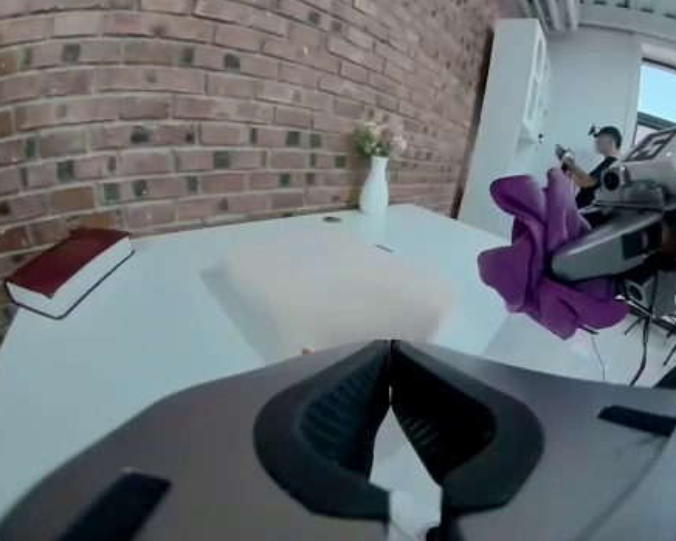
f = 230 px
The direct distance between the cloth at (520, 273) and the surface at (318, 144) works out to 703 millimeters.
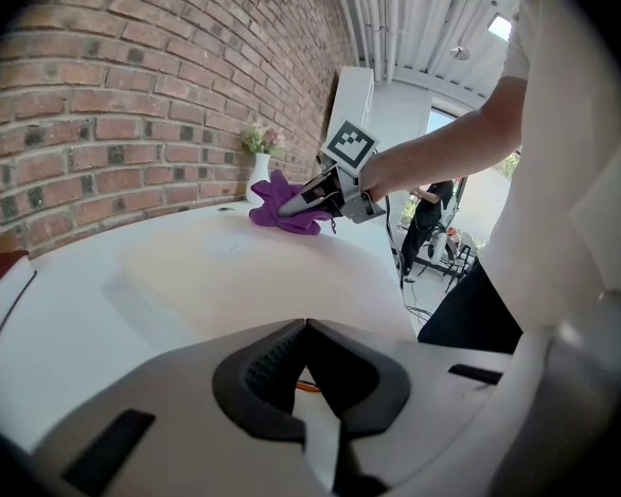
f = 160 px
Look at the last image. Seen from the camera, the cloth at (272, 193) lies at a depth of 263 millimeters.
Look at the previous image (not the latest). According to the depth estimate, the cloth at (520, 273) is 131 millimeters from the camera.
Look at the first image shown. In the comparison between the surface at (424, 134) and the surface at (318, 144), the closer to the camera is the surface at (318, 144).
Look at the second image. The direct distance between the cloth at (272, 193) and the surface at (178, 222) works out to 294 millimeters.
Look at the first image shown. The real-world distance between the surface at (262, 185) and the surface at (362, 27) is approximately 618 millimeters.
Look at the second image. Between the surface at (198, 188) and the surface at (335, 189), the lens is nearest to the surface at (335, 189).
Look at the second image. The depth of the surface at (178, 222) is 346 millimeters.
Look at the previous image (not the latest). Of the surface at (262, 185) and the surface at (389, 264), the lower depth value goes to the surface at (389, 264).
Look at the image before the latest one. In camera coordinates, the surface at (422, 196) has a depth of 1150 millimeters.
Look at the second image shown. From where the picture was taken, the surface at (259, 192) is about 270 millimeters away.
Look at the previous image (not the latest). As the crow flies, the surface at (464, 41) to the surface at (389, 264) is 1377 millimeters.
